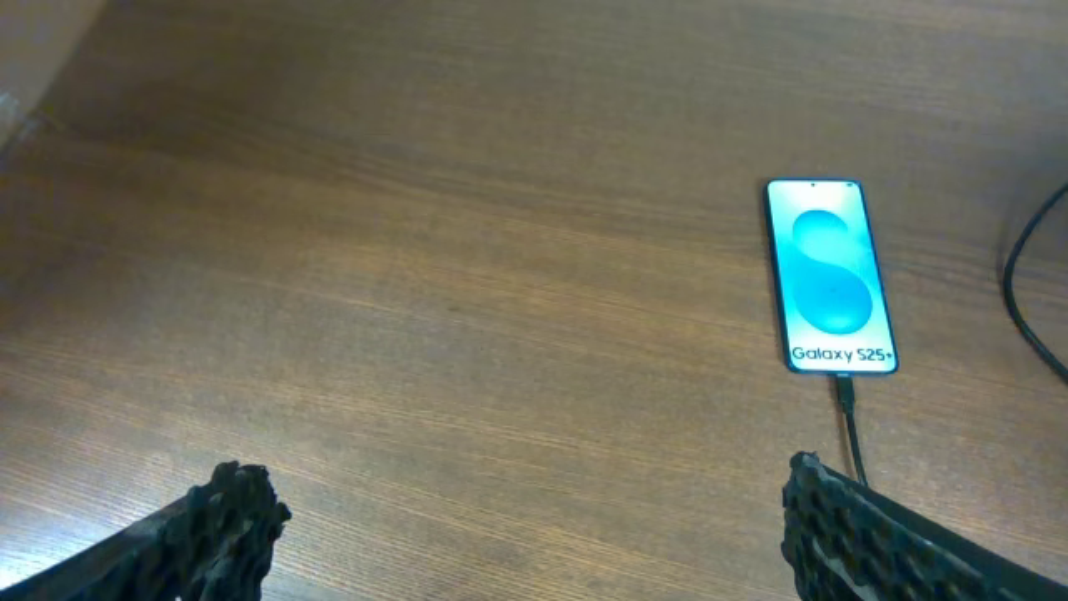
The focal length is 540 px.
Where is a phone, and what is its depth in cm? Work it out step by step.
Location: (828, 277)
Endpoints: (776, 283), (877, 270)
Size in pixels = sqrt((877 - 776)**2 + (283 - 270)**2) = 102 px
Physical size ~ 7.7 cm
Distance from the camera = focal length * physical size / size in pixels = 540 * 7.7 / 102 = 40.8 cm
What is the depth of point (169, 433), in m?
0.376
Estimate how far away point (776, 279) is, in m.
0.405
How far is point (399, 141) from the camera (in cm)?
46.3
